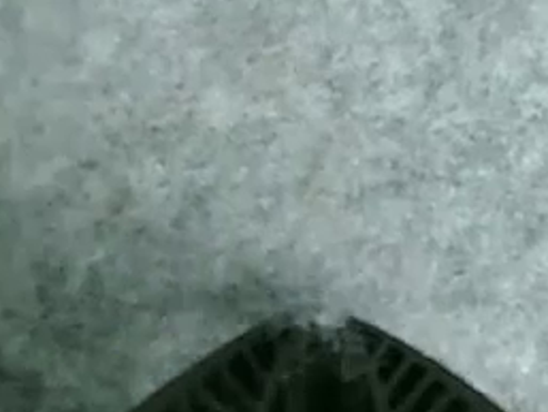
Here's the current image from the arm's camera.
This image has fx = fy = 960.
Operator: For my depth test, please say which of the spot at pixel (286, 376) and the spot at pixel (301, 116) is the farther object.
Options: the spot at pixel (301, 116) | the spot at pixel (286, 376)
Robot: the spot at pixel (301, 116)
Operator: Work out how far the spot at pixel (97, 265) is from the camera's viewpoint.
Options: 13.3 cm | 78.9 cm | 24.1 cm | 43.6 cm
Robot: 13.3 cm
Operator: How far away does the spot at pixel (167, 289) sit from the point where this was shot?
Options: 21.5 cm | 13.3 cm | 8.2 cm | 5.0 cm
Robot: 13.3 cm
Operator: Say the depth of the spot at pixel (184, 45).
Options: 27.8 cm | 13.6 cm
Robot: 13.6 cm
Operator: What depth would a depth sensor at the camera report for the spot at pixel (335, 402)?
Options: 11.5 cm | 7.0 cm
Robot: 11.5 cm
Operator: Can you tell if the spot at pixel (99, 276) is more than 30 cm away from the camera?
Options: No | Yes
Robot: No
